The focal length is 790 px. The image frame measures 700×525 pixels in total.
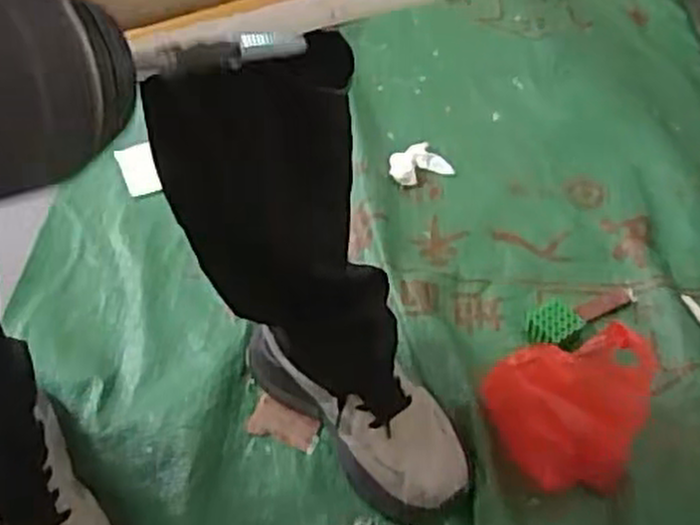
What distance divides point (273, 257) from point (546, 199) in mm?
496

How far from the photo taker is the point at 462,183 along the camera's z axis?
1.055 meters

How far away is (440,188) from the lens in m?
1.042

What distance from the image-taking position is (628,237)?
0.973 meters

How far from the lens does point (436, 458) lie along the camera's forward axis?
0.724 meters

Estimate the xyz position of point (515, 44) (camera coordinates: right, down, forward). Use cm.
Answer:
(26.6, -35.0, 126.2)

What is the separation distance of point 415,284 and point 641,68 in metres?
0.619

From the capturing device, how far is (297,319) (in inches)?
27.11

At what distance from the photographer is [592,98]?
1199mm

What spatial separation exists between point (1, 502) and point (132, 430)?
0.507ft

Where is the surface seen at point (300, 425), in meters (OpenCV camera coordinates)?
(-0.050, 0.167, 0.808)

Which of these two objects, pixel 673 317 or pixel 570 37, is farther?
pixel 570 37

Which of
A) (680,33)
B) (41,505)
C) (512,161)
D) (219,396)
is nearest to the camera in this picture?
(41,505)

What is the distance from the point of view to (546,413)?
2.381ft

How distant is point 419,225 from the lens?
3.276ft

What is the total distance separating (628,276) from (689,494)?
0.877 ft

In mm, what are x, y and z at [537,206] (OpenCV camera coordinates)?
(248, -74, 1039)

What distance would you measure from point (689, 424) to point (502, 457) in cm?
20.4

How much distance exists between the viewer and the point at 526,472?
75.1cm

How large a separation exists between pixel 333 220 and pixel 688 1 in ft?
3.035

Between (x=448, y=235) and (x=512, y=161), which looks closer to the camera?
(x=448, y=235)

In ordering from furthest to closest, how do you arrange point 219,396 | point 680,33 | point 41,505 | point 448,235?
point 680,33 > point 448,235 > point 219,396 > point 41,505

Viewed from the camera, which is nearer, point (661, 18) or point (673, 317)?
point (673, 317)
